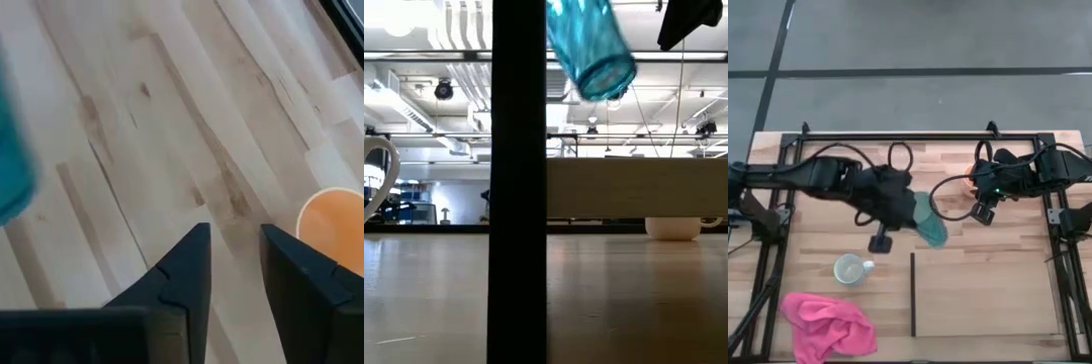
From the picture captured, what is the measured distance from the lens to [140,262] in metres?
0.357

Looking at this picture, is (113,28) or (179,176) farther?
(113,28)

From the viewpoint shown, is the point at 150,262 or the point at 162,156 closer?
the point at 150,262

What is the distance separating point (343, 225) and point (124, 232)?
235 mm

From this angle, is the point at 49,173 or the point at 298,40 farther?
the point at 298,40

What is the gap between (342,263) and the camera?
12.53 inches

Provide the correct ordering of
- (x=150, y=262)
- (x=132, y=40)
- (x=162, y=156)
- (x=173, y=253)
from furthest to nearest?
(x=132, y=40) > (x=162, y=156) > (x=150, y=262) > (x=173, y=253)

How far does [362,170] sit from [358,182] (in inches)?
0.68

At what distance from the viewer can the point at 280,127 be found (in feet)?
1.307

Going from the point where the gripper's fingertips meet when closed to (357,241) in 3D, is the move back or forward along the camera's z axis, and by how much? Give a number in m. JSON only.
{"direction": "forward", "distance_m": 0.203}

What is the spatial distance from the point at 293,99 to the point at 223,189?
0.150 metres

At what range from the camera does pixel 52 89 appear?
0.402m

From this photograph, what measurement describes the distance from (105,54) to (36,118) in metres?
0.114

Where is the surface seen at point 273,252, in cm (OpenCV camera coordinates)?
(2.6, 2.0, 9.1)

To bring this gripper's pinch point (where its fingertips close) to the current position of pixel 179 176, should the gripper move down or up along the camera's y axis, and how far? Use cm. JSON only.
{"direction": "up", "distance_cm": 2.5}

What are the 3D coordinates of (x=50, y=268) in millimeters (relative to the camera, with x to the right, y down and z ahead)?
(-136, 90, 354)

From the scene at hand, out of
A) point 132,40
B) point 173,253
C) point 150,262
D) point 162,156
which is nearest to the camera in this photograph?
point 173,253

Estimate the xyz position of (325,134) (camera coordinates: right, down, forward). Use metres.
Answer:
(0.181, -0.059, 0.397)

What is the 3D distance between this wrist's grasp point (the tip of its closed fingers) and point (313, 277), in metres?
0.040

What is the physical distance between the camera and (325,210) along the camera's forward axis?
34.1cm

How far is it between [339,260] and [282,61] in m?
0.260

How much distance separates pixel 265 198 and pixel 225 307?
12.9 centimetres

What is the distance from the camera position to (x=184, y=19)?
43.0cm

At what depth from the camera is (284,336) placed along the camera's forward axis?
0.275 feet

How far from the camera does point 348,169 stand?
387mm

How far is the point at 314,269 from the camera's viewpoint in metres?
0.072

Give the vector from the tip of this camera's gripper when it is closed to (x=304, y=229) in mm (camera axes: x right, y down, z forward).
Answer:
(118, 36, 253)
